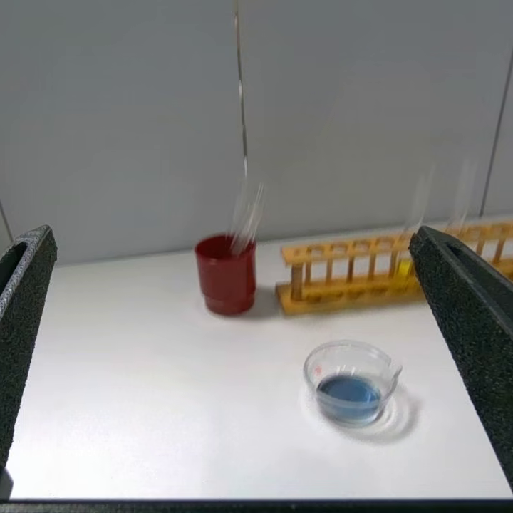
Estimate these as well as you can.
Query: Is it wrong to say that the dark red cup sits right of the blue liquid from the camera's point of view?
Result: yes
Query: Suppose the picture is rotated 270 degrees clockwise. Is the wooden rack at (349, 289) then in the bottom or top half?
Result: top
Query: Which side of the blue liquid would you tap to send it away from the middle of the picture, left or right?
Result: left
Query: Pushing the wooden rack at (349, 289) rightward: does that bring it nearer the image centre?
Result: no
